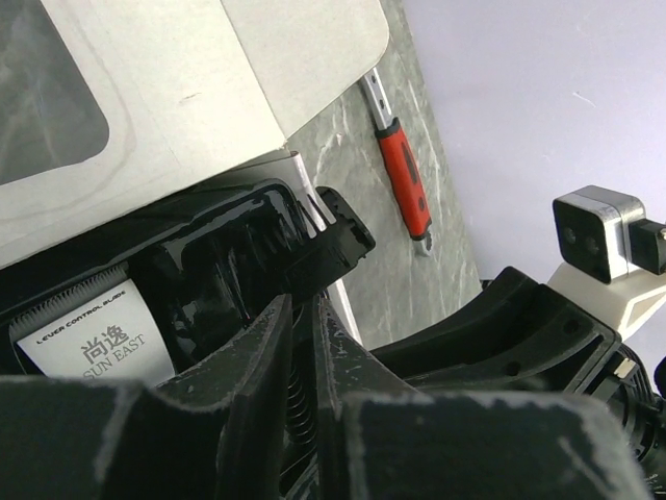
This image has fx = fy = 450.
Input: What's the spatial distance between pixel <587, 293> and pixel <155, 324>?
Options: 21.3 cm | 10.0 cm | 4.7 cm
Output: 21.3 cm
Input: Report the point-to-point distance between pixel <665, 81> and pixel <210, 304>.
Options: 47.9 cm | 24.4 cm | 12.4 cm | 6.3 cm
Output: 47.9 cm
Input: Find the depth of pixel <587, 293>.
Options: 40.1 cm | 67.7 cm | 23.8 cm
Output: 23.8 cm
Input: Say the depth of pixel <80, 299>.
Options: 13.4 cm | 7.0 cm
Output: 13.4 cm
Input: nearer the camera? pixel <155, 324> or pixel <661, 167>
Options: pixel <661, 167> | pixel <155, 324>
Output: pixel <155, 324>
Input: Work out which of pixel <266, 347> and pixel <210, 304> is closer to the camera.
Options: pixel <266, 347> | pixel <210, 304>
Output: pixel <266, 347>
